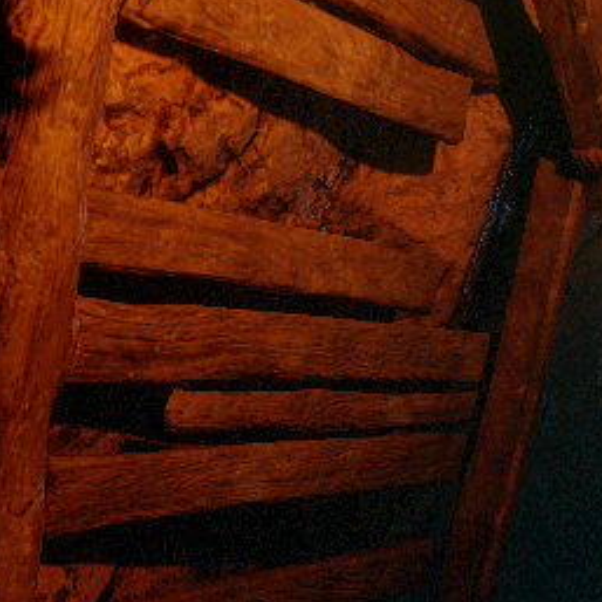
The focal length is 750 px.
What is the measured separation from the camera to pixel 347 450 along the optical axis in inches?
125

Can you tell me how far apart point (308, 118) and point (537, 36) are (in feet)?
4.03

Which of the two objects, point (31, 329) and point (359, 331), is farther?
point (359, 331)

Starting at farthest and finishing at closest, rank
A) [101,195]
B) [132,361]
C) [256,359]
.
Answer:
[256,359] > [132,361] > [101,195]

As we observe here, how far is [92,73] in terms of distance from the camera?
1.63 m

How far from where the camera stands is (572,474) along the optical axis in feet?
19.5

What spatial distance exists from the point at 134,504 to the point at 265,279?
89cm

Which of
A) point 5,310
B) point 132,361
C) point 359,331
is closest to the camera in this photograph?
point 5,310

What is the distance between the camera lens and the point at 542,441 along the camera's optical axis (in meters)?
5.66

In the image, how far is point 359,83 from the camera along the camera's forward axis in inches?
113

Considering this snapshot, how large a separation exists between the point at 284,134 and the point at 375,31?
0.48 metres

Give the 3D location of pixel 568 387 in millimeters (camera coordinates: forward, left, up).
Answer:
(5721, -1759, -626)

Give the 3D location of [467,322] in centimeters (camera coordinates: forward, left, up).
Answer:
(438, -84, -13)

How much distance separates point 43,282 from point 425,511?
400cm

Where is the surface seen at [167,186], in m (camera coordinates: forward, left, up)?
(2.54, 0.46, 0.39)

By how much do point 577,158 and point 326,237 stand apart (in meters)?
1.26

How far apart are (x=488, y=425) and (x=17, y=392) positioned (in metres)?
2.63

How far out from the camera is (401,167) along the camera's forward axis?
11.9 feet

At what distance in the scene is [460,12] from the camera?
3.24 m

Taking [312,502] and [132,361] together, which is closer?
[132,361]

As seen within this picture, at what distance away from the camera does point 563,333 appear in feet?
18.1

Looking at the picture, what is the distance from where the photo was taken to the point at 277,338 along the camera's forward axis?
108 inches
